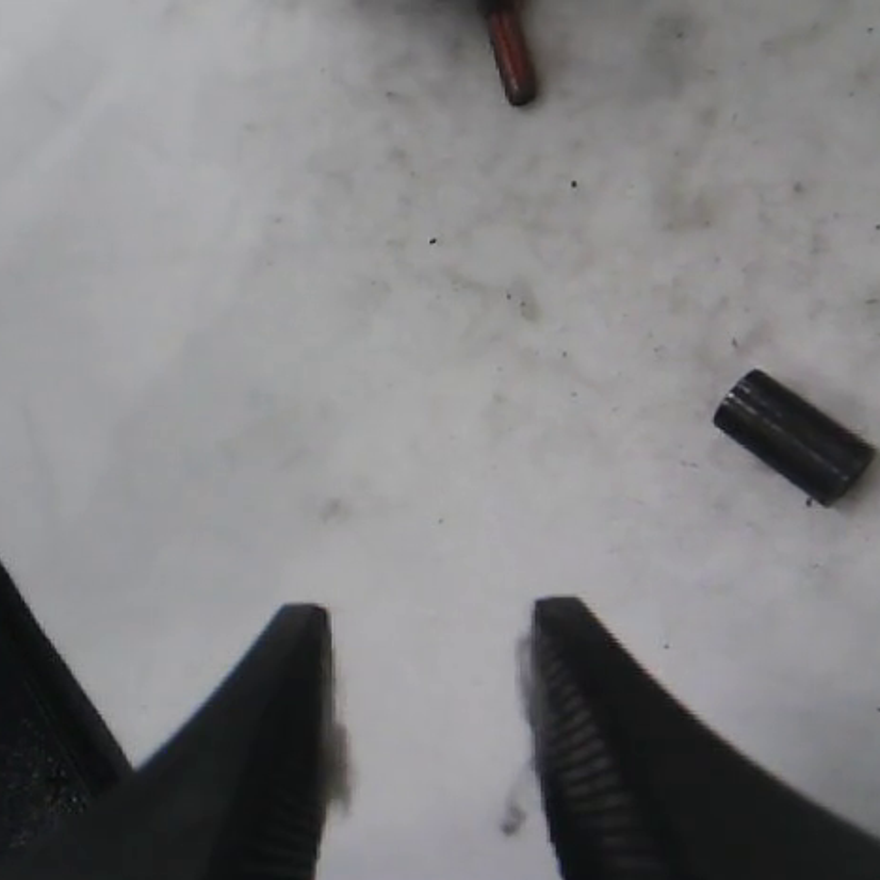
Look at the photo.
Q: Before I go further, how long is the sleeve seen at <792, 438>, in centimeters? Tell me briefly.
A: The longest visible dimension of the sleeve seen at <792, 438> is 3.6 cm.
Q: open gripper how much for the sleeve seen at <792, 438>, in centimeters? Tell me briefly.
A: The real-world width of the sleeve seen at <792, 438> is close to 1.7 cm.
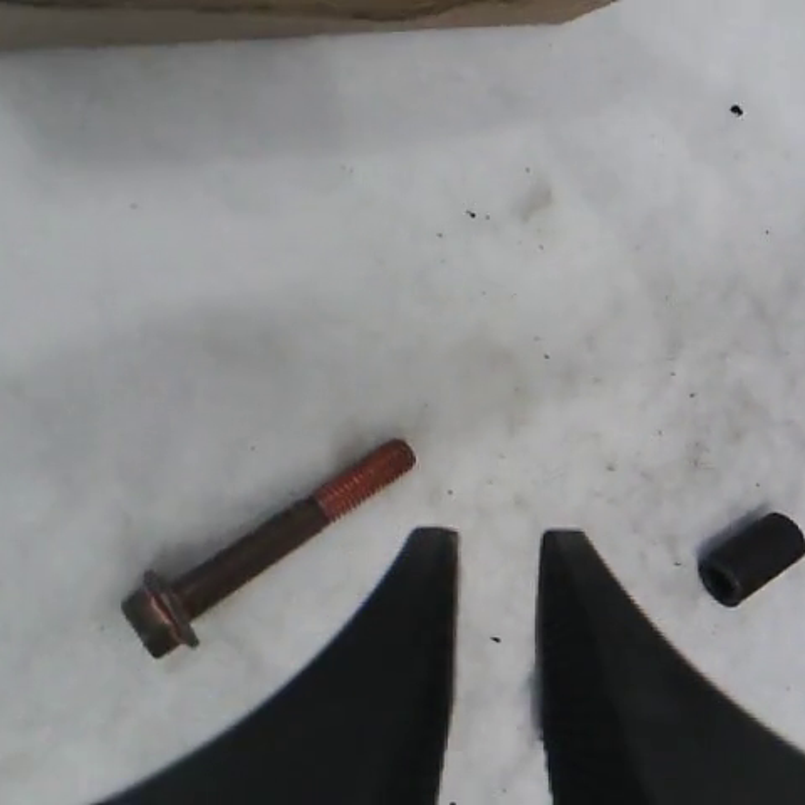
Q: Before I go further, how long is the black sleeve seen at <752, 555>, in centimeters? Tell me briefly.
A: The longest visible dimension of the black sleeve seen at <752, 555> is 3.8 cm.
Q: open gripper how much for the black sleeve seen at <752, 555>, in centimeters? Tell me briefly.
A: The real-world width of the black sleeve seen at <752, 555> is close to 2.0 cm.
